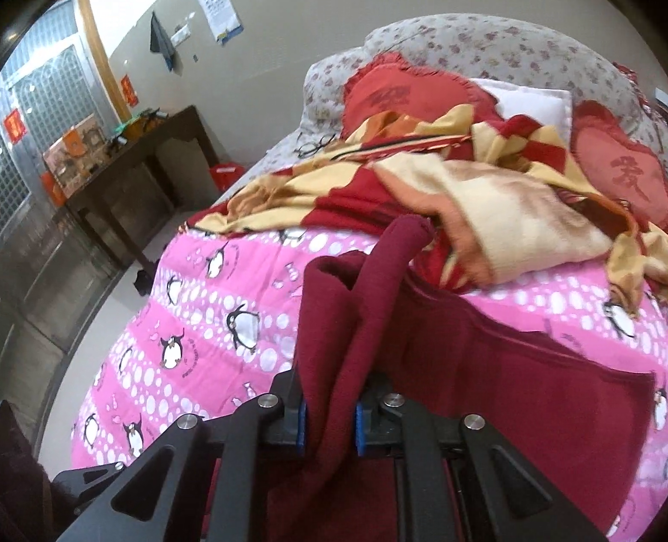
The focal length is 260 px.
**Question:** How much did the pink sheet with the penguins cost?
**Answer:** I can't tell its price from the photo.

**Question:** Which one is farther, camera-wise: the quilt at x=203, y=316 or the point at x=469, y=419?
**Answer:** quilt at x=203, y=316

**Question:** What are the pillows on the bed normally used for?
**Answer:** They are used to support the head while resting or sleeping.

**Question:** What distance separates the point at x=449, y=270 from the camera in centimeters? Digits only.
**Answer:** 20.8

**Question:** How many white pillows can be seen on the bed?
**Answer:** One white pillow

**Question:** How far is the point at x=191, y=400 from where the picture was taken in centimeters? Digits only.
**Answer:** 23.7

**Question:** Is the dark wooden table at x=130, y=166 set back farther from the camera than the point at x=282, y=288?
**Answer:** Yes

